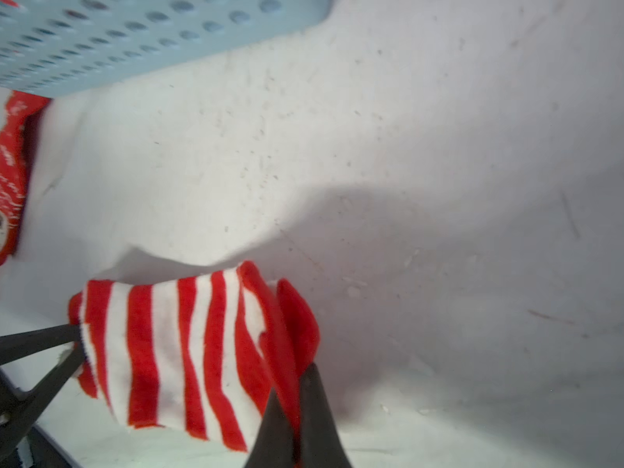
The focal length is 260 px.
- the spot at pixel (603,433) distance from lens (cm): 9
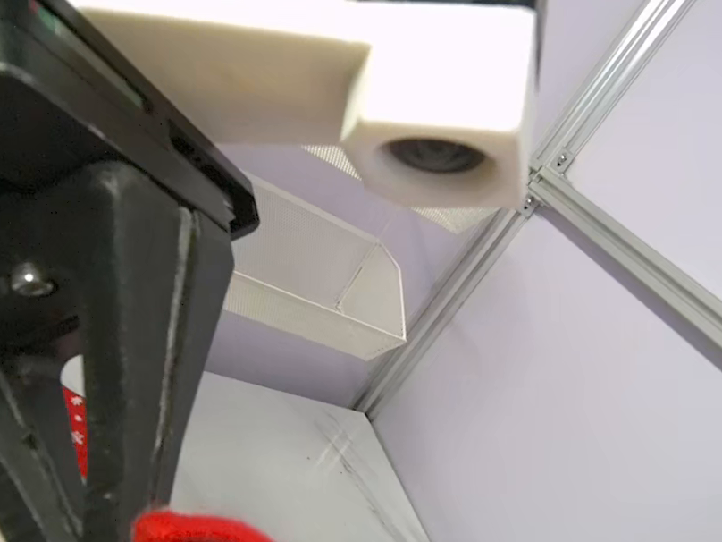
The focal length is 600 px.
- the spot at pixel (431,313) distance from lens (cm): 86
